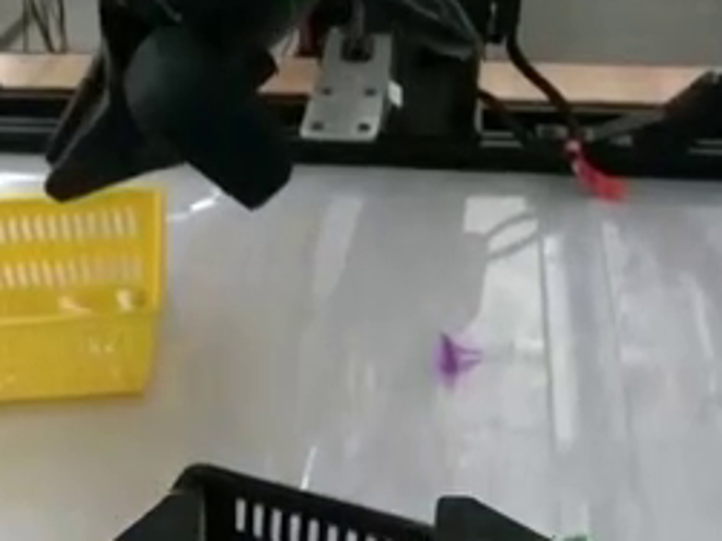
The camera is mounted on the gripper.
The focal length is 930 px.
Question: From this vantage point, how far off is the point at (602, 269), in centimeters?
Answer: approx. 52.9 cm

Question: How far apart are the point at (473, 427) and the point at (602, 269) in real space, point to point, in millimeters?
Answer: approx. 149 mm

